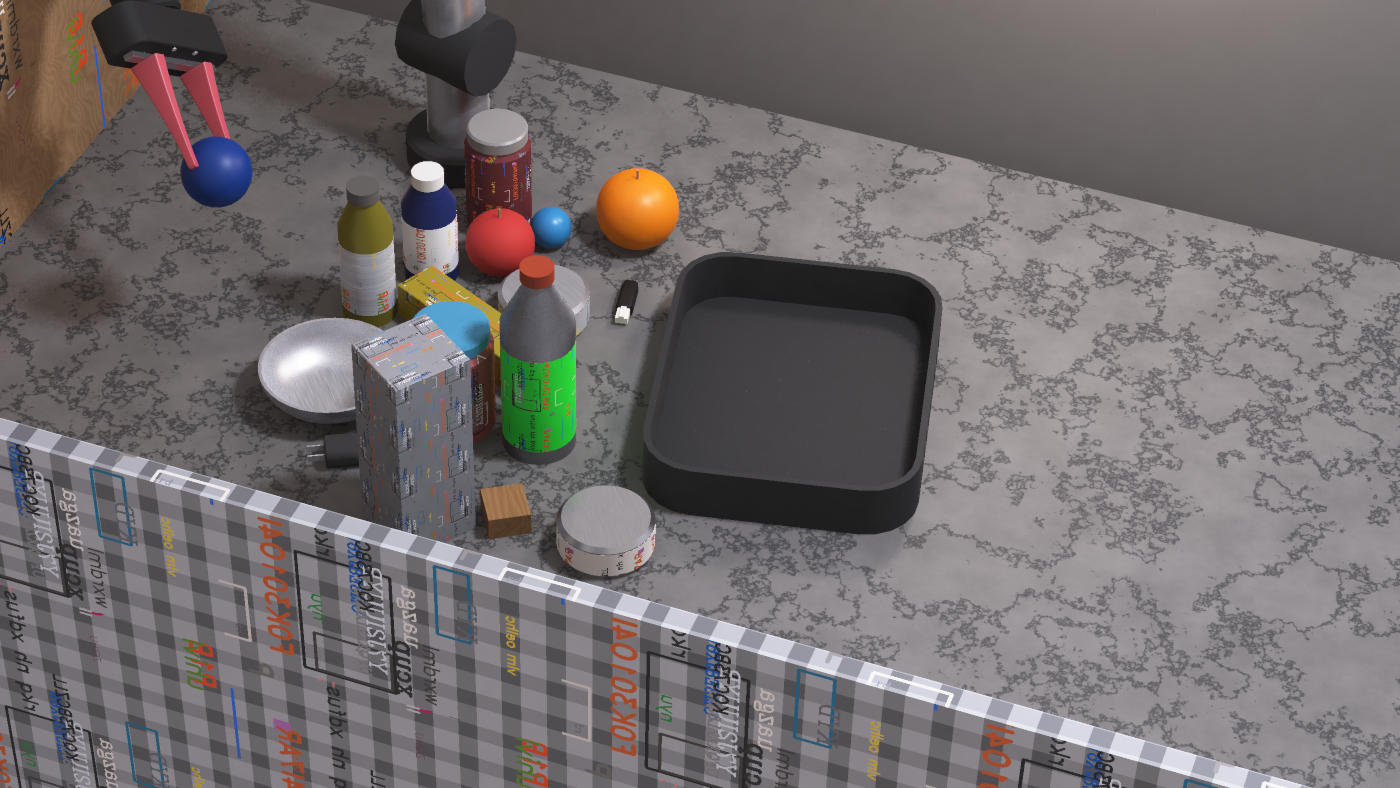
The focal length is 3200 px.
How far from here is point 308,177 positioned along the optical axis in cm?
313.9

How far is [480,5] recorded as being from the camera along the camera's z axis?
119.19 inches

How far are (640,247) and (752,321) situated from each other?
0.456 feet

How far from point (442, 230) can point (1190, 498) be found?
2.395ft

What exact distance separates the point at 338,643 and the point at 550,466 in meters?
0.518

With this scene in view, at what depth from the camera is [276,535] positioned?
7.542 ft

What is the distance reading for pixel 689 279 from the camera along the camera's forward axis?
9.749ft

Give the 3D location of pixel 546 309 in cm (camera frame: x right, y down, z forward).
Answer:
(-13.1, -7.2, 274.0)

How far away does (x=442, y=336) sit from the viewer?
2667mm

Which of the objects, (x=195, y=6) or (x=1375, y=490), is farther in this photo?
(x=195, y=6)

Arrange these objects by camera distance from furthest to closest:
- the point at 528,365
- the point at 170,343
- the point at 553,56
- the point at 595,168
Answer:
the point at 553,56 > the point at 595,168 > the point at 170,343 > the point at 528,365

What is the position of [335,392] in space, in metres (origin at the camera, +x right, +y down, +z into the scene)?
(-0.330, -0.001, 2.898)

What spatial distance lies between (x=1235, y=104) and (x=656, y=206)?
0.576 meters

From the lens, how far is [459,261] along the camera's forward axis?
3048 mm

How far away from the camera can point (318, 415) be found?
2.830m

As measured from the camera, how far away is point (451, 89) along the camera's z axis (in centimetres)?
307.4

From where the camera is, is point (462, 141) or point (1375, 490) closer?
point (1375, 490)
